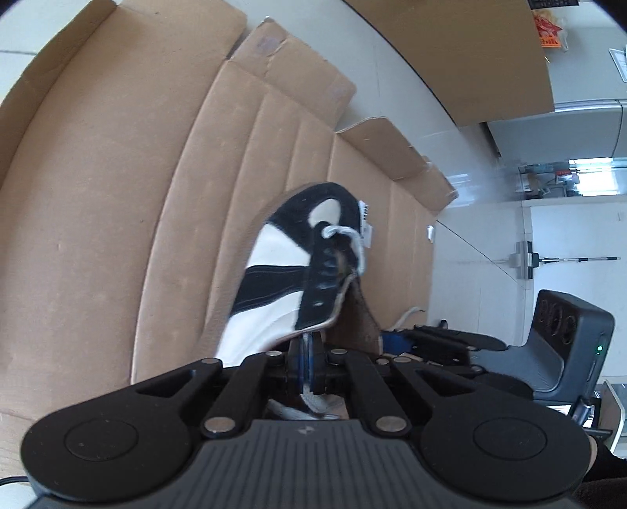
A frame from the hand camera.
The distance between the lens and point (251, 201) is 23.9 cm.
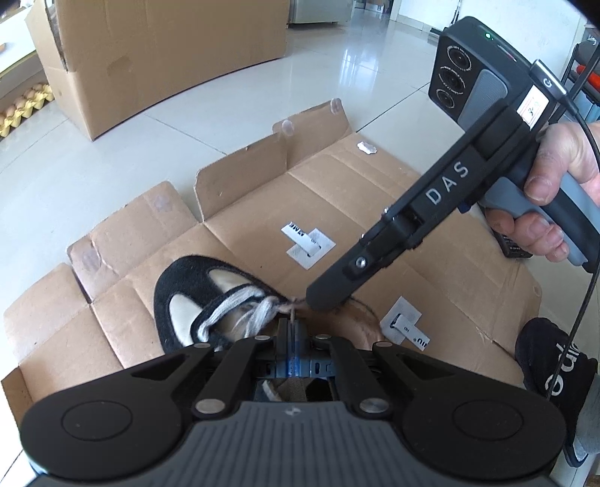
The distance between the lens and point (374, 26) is 132.7 cm.
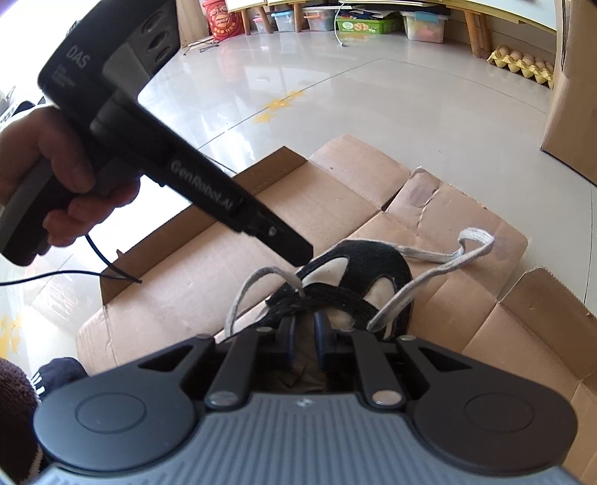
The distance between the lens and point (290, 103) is 50.0 cm.
